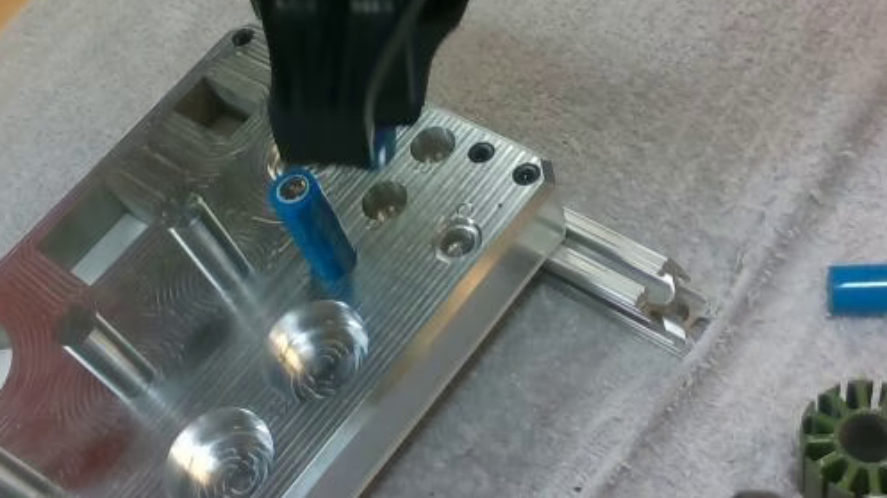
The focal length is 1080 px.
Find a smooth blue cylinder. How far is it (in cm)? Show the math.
Position in the image: (875, 288)
Opposite edges: (880, 265), (880, 315)
Apparent size = 315 - 265 = 50 px
Real size ≈ 1.8 cm
Distance from the camera = focal length * real size / apparent size = 1080 * 1.8 / 50 = 38.9 cm
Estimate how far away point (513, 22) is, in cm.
53.7
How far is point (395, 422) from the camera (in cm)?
39.7
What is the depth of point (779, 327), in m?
0.412
